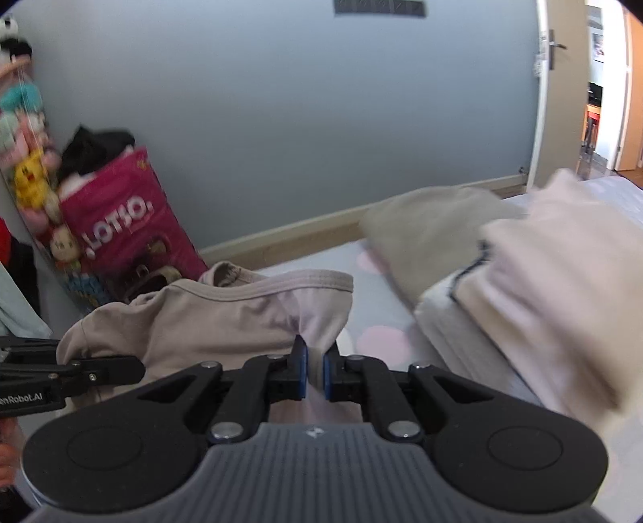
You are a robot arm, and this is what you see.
Depth of the spot at 384,75 from the viewer? Roughly 44.3 inches
How far into the scene is the bed located at 377,290, counting from the camera? Roughly 18.4 inches
What depth would a depth sensor at the camera report for the spot at 265,254? Roughly 61.0 inches
Quick one: depth of the spot at 539,262? Roughly 7.1 inches
is the spot at 87,302 nearer to camera compared to the spot at 329,235
(yes/no) Yes
